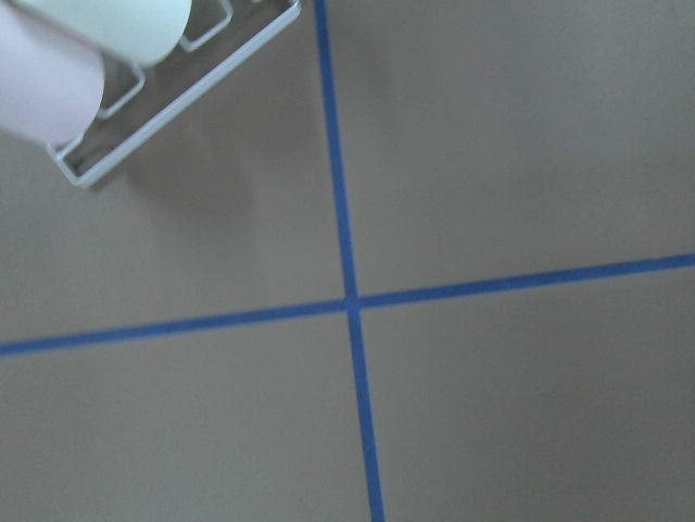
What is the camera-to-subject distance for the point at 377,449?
15.17 inches

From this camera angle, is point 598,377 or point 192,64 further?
point 192,64

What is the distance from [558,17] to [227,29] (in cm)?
27.2

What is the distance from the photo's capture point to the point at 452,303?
393mm

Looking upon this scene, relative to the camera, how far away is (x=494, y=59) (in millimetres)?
408

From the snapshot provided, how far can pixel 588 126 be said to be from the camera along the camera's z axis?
0.400 meters

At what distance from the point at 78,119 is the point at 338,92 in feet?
0.633

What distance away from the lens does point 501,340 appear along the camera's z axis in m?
0.388

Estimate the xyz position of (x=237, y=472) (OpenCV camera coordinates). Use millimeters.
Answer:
(-85, 161, 389)

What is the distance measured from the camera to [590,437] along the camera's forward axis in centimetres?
37.8

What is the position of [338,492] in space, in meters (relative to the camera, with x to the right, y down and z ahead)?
(-0.007, 0.173, 0.384)

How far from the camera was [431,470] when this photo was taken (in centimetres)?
38.2

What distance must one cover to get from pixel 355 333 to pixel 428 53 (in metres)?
0.233

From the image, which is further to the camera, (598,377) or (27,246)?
(27,246)

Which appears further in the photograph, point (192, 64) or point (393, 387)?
point (192, 64)

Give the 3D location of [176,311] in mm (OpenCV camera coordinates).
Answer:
(-137, 38, 403)

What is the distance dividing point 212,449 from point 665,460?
0.342 metres

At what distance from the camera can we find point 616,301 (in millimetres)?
387

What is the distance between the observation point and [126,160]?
0.417 m

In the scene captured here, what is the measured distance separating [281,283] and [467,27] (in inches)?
10.10

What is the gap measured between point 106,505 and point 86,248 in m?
0.203
